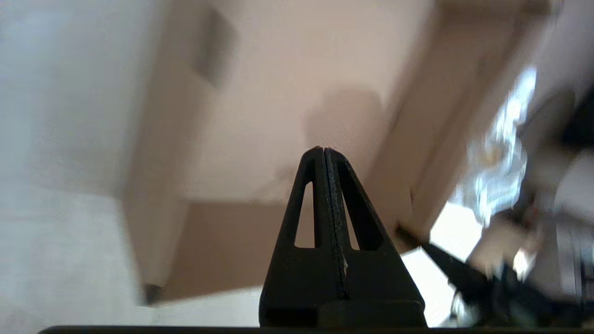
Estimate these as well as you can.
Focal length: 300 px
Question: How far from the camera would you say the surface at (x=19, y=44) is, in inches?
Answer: About 7.4 in.

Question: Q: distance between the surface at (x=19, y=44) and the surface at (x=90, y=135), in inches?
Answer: About 2.7 in.

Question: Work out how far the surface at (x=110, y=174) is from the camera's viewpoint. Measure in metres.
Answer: About 0.254 m.

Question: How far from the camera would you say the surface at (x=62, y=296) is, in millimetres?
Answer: About 276 mm.

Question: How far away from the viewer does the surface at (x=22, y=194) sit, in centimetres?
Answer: About 22.4 cm.

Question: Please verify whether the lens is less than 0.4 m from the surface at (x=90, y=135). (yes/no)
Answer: Yes.

